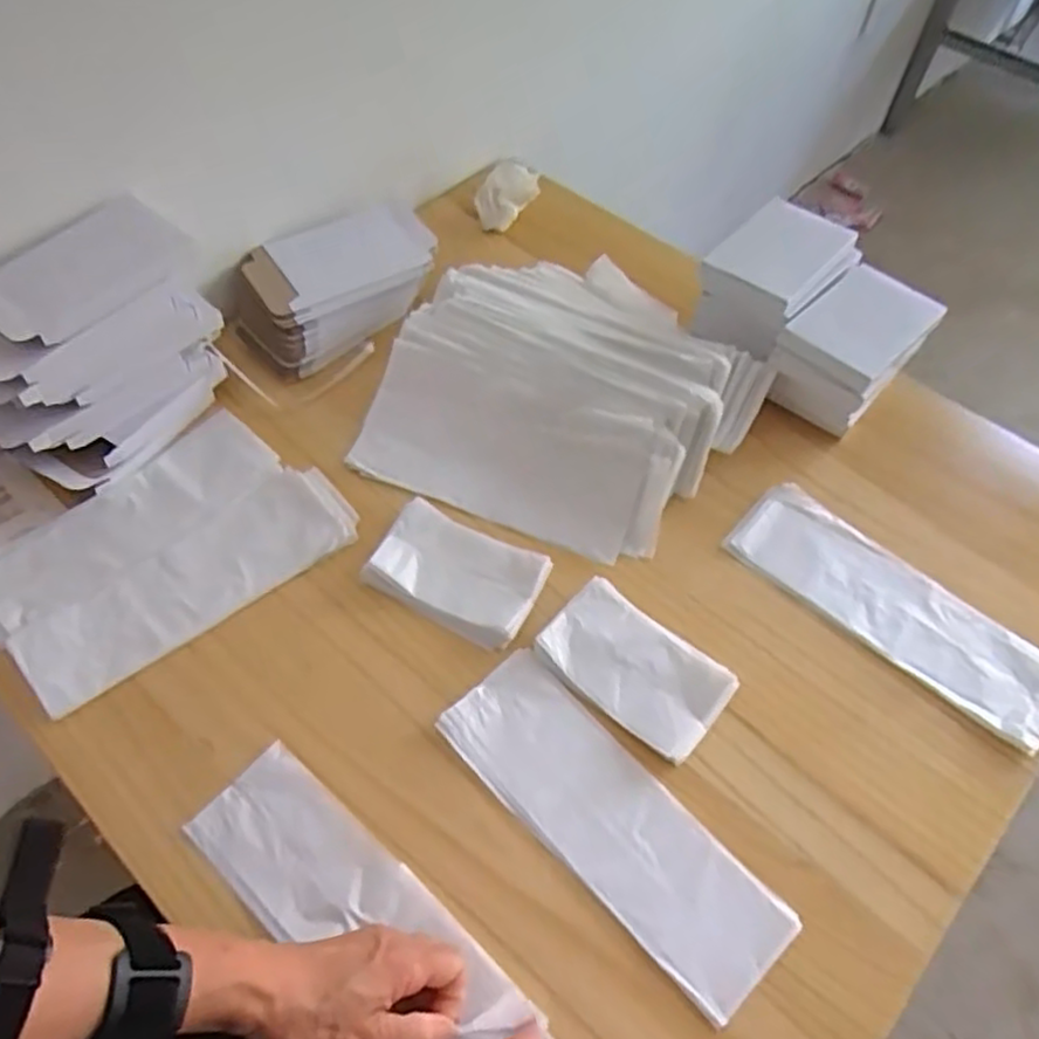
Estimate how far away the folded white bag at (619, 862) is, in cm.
53.2
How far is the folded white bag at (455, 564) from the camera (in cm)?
62.5
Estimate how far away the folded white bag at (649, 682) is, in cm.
58.6
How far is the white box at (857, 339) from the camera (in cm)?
71.0
